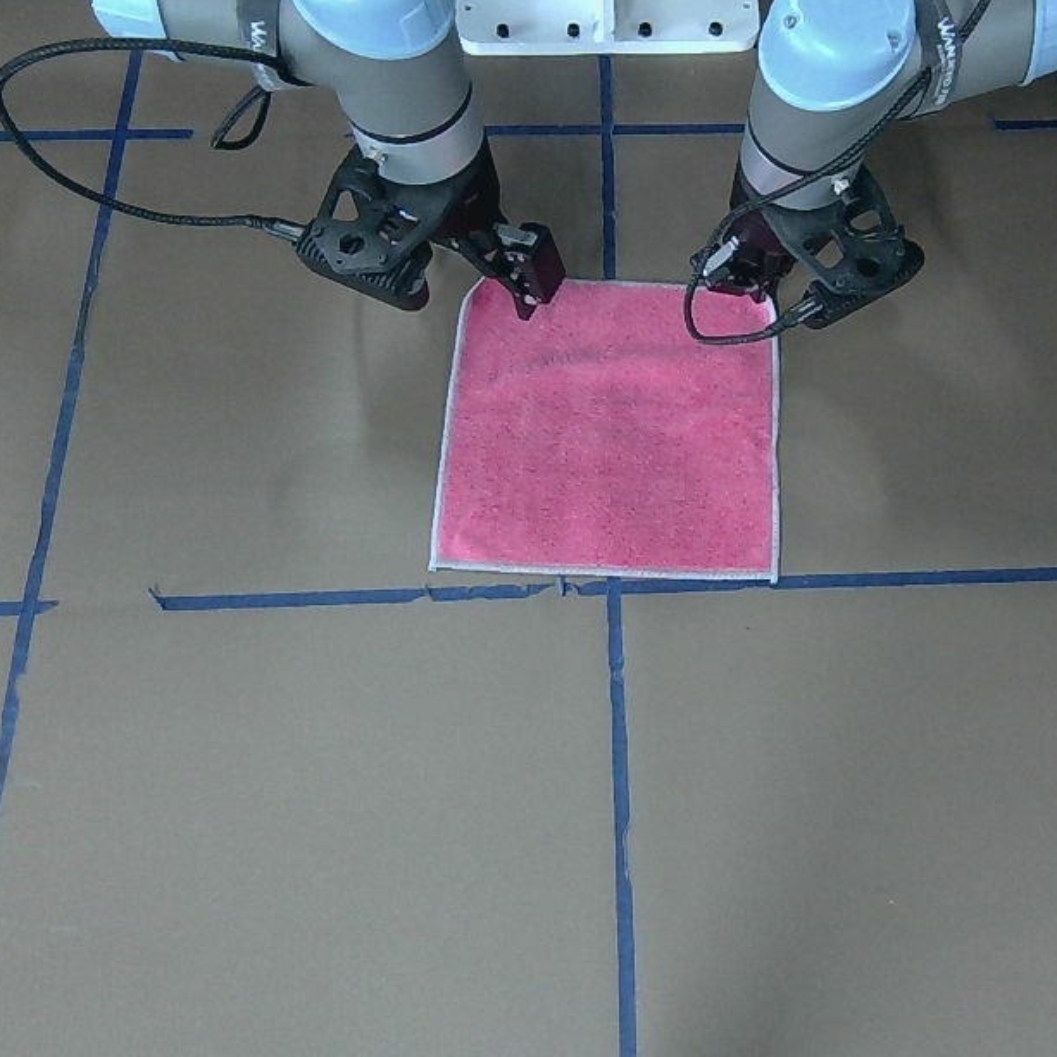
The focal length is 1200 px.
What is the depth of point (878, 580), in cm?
84.3
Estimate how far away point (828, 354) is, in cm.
91.9
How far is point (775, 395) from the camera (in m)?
0.895
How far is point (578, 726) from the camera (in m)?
0.792
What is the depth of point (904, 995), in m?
0.732
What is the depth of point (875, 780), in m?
0.786
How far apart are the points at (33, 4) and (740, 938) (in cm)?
94.5
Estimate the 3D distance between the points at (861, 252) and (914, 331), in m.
0.198
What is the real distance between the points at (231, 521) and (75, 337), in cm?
19.7
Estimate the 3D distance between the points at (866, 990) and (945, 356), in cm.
45.2
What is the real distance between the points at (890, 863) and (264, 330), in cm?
59.1
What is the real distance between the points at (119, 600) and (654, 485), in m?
0.373
